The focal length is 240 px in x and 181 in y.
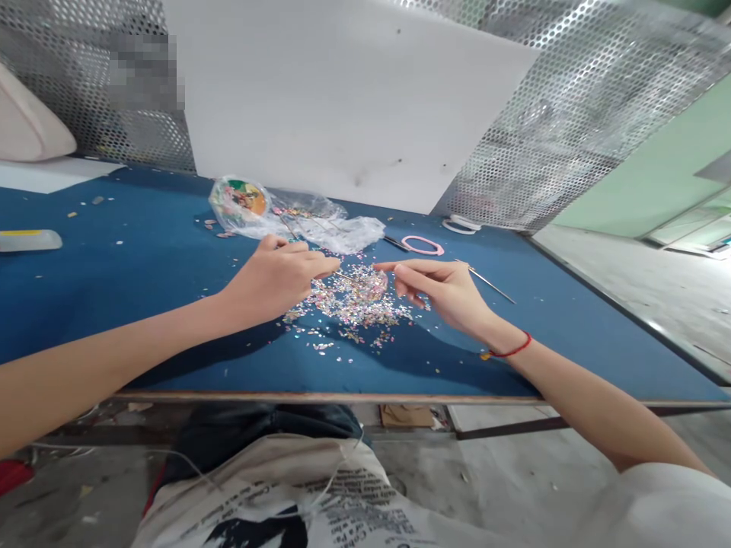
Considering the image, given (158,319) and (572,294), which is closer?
(158,319)

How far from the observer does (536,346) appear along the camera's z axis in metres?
0.263

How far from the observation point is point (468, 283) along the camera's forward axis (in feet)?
0.867

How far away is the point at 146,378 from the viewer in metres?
0.180

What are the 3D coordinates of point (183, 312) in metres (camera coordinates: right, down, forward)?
(-0.153, 0.043, 0.186)

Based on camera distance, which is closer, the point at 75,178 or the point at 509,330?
the point at 509,330

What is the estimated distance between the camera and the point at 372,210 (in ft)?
2.186

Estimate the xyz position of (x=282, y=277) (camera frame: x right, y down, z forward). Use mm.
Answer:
(-73, 3, 205)

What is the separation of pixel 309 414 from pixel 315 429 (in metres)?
0.028

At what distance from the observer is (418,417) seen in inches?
40.46

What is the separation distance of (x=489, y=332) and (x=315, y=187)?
0.601 m

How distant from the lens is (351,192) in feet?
2.084

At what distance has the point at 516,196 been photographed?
2.396 ft

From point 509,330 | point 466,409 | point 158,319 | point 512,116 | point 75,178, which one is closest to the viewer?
point 158,319

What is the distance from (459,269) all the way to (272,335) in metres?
0.217

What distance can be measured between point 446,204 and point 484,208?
0.114 meters

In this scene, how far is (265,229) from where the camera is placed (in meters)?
0.410

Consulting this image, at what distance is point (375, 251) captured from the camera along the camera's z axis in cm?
46.2

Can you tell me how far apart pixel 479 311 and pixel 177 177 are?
2.283 feet

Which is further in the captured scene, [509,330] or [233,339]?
[509,330]

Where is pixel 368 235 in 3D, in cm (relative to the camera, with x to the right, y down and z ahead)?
(0.3, -9.4, 44.7)

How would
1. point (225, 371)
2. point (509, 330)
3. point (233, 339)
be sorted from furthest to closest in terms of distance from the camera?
point (509, 330)
point (233, 339)
point (225, 371)

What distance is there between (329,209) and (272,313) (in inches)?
16.32
